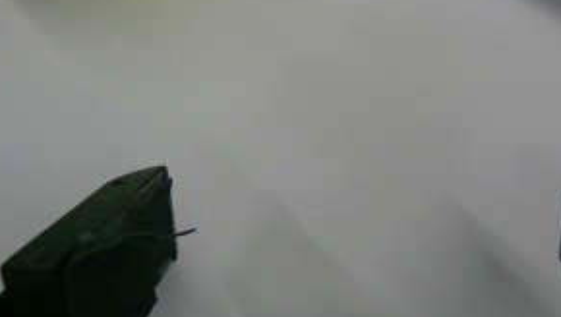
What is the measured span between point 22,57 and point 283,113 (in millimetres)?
97

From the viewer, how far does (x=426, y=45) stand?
146mm

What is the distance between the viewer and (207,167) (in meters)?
0.134

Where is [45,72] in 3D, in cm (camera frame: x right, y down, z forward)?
(-8.1, -3.0, 15.6)

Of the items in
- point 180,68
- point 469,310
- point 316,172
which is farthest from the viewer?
point 180,68

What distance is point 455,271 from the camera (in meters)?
0.112

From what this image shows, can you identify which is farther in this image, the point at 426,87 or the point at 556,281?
the point at 426,87

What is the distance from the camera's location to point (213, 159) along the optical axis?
0.442 ft

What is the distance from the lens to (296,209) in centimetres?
12.5

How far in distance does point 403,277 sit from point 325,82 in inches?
2.71

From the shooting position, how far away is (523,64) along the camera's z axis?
0.138 meters

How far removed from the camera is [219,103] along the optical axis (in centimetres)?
14.4

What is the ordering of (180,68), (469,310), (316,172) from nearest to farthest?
(469,310) → (316,172) → (180,68)

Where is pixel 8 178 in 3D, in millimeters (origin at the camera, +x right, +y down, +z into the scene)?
(-83, 6, 139)

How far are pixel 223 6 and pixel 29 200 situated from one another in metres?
0.092

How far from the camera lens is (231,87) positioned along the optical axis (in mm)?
146

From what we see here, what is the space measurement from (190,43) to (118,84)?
0.028m

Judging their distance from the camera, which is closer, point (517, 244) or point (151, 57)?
point (517, 244)

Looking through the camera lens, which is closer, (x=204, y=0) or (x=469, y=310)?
(x=469, y=310)

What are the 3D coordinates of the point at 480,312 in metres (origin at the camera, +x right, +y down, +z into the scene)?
(0.054, 0.041, 0.107)

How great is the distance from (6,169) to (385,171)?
11.8 centimetres

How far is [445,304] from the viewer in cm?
10.9

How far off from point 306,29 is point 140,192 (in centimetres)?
9.7
